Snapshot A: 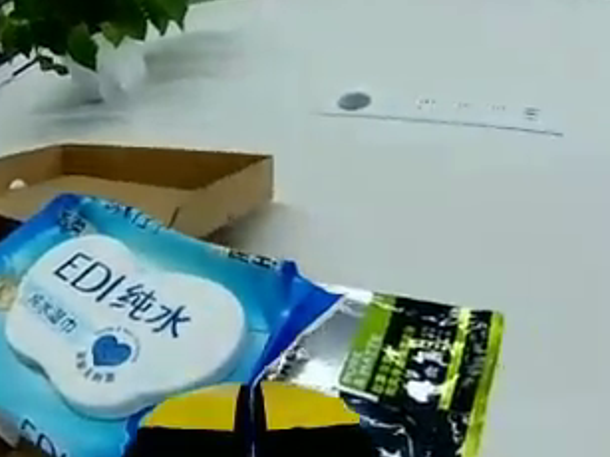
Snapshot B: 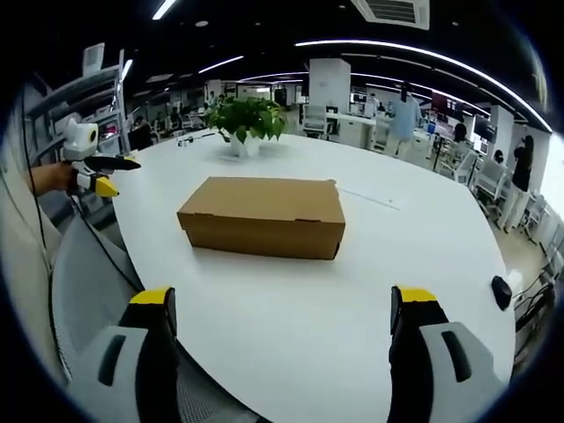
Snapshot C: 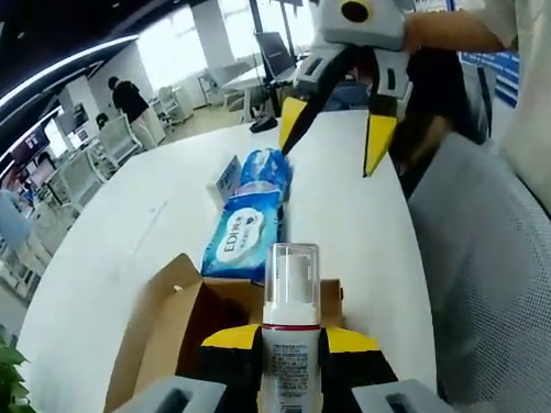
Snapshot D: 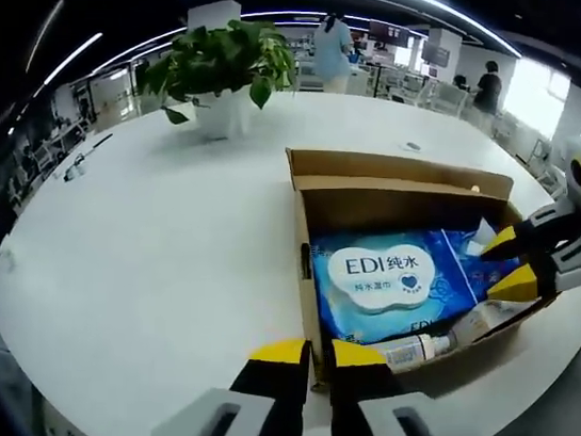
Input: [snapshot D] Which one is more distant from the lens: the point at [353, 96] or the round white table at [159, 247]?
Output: the point at [353, 96]
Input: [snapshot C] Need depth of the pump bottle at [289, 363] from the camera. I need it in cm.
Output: 8.5 cm
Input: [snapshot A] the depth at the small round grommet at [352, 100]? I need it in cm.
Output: 49.0 cm
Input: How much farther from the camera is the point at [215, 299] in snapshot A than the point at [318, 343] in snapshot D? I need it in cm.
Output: 4.7 cm
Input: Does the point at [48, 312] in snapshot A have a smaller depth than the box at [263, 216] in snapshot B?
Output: yes
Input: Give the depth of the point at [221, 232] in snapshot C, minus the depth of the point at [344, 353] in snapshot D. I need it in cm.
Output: 29.8 cm
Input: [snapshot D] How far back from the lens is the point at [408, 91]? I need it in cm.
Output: 360.3 cm
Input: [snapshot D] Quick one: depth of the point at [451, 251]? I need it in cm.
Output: 19.1 cm
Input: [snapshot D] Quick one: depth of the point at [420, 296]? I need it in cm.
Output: 16.8 cm
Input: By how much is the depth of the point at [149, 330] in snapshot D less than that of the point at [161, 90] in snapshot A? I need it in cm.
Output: 45.4 cm
